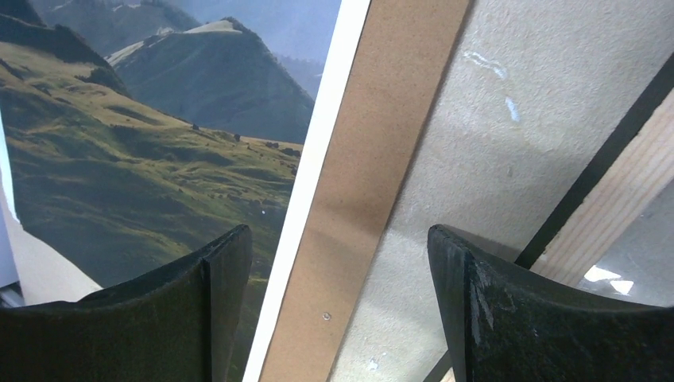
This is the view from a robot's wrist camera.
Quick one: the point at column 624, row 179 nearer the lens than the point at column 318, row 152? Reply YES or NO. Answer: YES
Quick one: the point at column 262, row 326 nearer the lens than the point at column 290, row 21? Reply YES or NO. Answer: NO
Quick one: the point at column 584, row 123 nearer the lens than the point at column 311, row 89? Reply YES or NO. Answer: YES
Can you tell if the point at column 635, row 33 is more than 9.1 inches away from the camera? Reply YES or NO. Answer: NO
